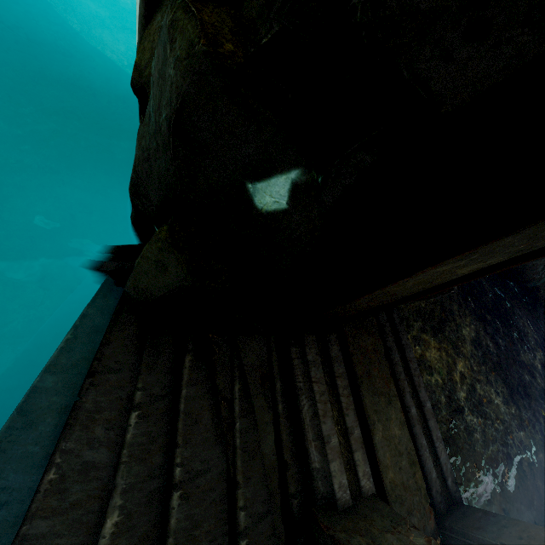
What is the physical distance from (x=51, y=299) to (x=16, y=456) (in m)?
2.01

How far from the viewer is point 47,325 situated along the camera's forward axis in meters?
3.69

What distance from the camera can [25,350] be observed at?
11.5 ft

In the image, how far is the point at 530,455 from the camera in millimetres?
4223

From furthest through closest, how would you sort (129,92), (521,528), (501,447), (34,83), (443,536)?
(129,92) → (34,83) → (501,447) → (443,536) → (521,528)

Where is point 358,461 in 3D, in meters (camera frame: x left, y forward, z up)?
(-0.87, 2.77, -1.93)

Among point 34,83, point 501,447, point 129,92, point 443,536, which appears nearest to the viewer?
point 443,536

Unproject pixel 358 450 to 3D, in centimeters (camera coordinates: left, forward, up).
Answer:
(-90, 282, -185)

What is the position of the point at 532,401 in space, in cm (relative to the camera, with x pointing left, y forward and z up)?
(-465, 487, -231)

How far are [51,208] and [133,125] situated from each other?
262cm

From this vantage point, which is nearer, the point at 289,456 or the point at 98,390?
the point at 289,456

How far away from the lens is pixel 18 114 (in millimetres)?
4840

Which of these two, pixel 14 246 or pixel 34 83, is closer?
pixel 14 246

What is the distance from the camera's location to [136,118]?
6035 millimetres

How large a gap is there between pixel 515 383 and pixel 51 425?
23.2ft

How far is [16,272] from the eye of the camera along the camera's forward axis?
3.98m

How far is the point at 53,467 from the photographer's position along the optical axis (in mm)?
2828

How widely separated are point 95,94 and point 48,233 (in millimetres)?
3445

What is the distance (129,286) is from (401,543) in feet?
10.7

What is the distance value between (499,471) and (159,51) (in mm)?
6243

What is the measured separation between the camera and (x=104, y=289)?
3.90 meters

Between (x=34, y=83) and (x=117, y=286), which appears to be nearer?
(x=117, y=286)

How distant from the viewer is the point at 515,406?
454 centimetres
